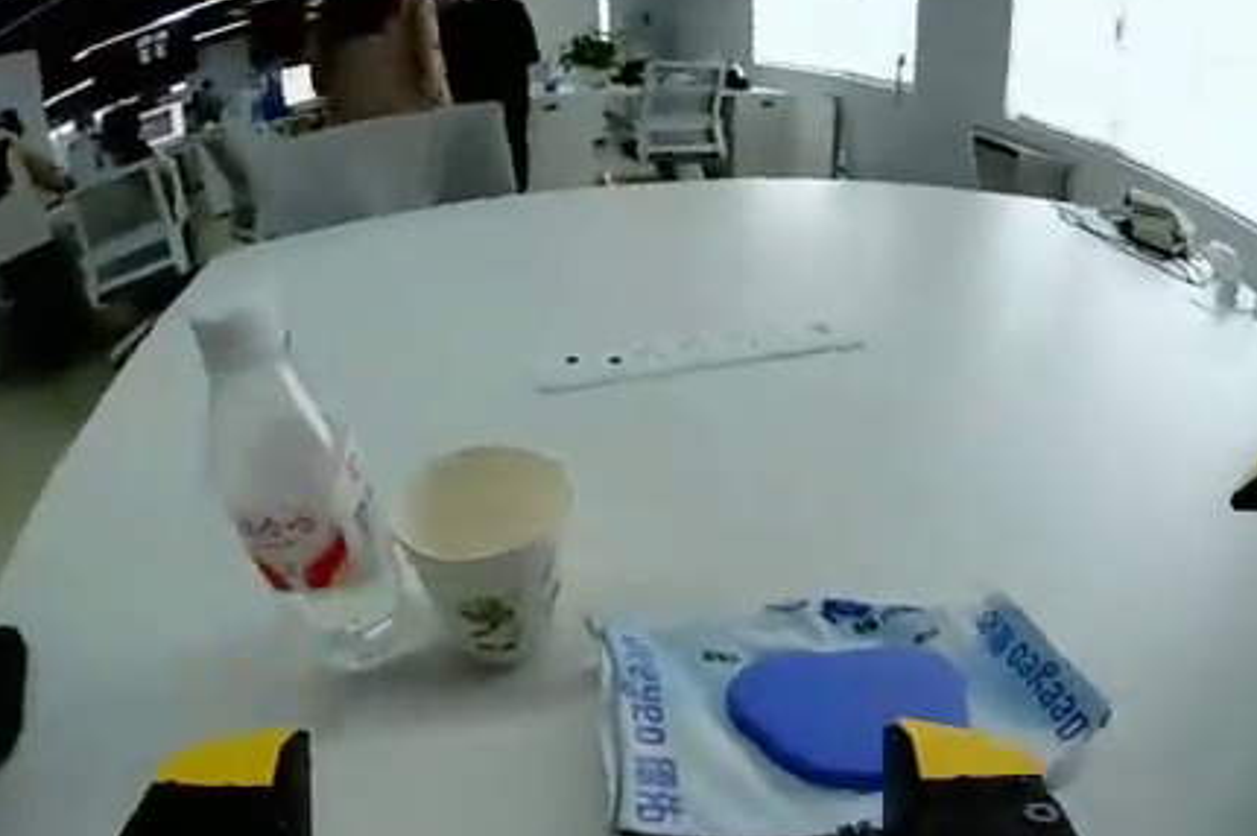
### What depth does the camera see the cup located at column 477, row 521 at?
Maybe 263 mm.

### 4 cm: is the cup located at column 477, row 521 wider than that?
Yes.

